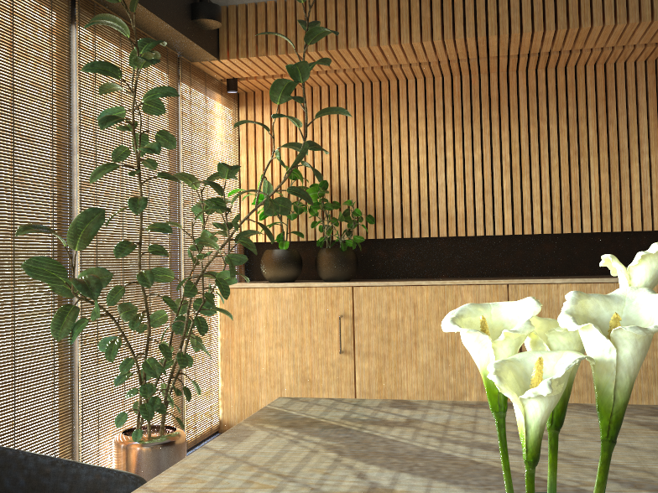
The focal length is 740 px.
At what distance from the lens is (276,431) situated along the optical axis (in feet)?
7.61

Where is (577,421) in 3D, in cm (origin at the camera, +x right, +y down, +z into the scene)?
(78, 55, 238)

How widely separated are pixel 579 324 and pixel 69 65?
13.1ft

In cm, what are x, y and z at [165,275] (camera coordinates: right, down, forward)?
(-114, 20, 518)

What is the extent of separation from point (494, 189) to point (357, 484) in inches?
198

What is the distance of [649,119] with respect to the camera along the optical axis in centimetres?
624

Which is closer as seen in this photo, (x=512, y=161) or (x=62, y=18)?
(x=62, y=18)

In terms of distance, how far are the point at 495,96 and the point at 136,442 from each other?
13.6ft

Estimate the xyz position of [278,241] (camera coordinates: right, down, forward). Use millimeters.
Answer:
(-463, -50, 6769)

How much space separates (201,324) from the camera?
439 centimetres

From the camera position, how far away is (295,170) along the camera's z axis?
21.1 feet

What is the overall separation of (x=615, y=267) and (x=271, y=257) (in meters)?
5.56

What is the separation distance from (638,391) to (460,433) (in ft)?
12.9

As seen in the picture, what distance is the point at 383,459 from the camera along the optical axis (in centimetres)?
197

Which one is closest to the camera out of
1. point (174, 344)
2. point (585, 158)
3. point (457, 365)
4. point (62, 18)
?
point (62, 18)

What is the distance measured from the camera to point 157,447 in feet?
14.3

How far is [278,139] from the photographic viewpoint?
22.7ft

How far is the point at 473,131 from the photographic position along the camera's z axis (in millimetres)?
6528

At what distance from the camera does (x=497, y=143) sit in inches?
255

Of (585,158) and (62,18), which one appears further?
(585,158)

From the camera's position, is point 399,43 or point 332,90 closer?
point 399,43

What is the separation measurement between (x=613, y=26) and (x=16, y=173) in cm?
407

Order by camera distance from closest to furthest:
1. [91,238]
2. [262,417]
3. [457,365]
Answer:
[262,417]
[91,238]
[457,365]
